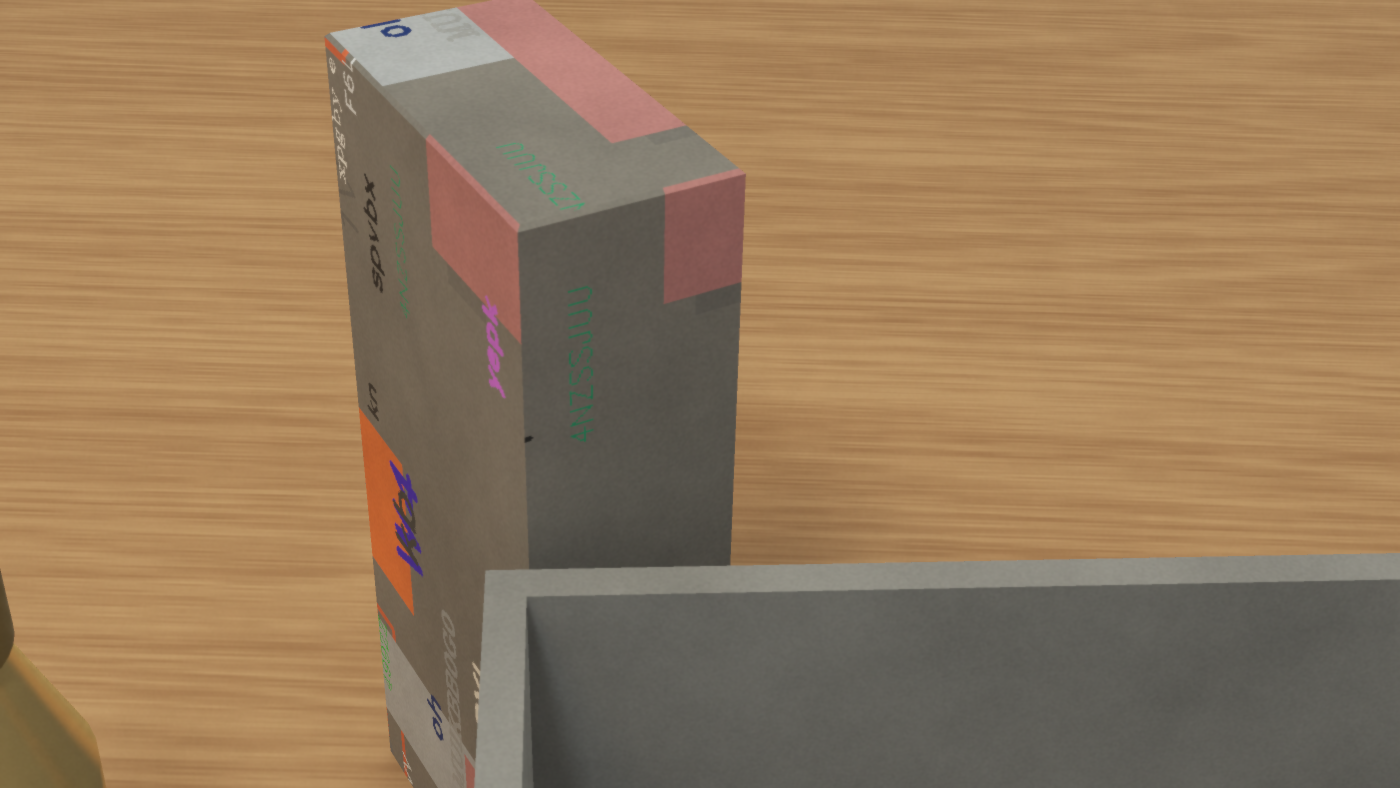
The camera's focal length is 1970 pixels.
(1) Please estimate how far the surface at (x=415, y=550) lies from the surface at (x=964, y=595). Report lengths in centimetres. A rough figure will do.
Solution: approximately 12 cm
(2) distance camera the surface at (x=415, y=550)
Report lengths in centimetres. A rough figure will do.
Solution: approximately 40 cm
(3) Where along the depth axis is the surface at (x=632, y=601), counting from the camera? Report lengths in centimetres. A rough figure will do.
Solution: approximately 32 cm
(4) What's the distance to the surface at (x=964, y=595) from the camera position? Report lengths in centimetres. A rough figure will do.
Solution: approximately 33 cm
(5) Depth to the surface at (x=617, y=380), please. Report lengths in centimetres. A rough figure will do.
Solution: approximately 33 cm
